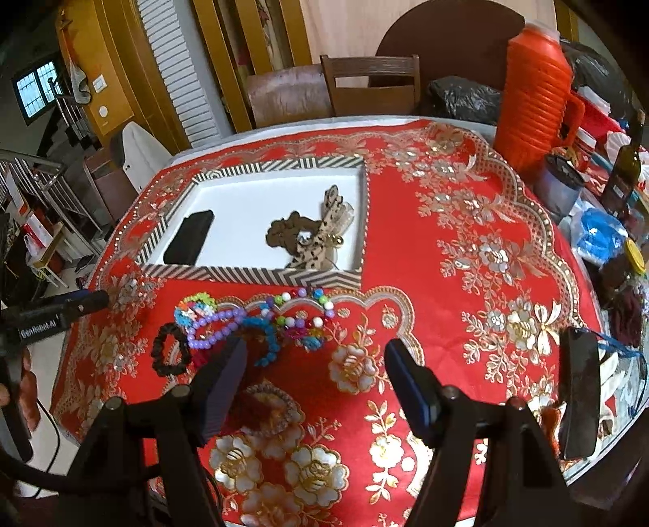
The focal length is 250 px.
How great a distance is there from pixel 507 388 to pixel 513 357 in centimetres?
3.5

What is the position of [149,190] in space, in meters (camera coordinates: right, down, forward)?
(-0.444, -0.234, 0.534)

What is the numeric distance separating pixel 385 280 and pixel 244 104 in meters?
1.12

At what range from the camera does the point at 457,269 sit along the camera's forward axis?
0.861ft

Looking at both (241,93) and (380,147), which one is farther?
(241,93)

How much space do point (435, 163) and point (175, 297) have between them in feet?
1.63

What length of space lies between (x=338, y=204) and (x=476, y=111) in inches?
28.93

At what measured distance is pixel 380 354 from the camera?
225 mm

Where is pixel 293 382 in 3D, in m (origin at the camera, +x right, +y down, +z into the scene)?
(-0.019, 0.101, 0.222)

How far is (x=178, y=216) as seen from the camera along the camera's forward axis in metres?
0.40

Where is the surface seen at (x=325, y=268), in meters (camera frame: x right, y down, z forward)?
(0.012, -0.010, 0.265)

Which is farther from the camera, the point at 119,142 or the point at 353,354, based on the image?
the point at 119,142

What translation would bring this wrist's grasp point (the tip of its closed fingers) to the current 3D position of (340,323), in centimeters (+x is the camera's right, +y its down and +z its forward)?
(2.7, 1.1, 12.1)

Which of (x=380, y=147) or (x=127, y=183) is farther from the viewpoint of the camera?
(x=127, y=183)

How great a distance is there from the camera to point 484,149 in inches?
13.30

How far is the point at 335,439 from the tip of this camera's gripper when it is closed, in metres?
0.12

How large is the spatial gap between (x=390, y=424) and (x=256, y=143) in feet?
2.06

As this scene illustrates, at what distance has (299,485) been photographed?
6.37 inches

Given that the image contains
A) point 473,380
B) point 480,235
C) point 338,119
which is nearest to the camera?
point 473,380

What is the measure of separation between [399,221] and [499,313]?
0.18 m

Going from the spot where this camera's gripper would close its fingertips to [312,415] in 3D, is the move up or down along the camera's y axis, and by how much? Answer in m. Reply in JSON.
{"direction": "down", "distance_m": 0.089}

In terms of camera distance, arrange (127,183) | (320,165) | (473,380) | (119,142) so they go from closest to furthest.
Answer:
(473,380) < (320,165) < (119,142) < (127,183)

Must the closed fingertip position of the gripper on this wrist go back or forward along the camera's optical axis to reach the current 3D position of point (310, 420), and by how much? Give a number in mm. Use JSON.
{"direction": "forward", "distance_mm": 69}

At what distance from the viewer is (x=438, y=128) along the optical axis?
0.44 metres

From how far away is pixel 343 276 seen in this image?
24.8 centimetres

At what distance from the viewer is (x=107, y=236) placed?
169.4 cm

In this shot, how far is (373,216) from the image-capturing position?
0.33 m
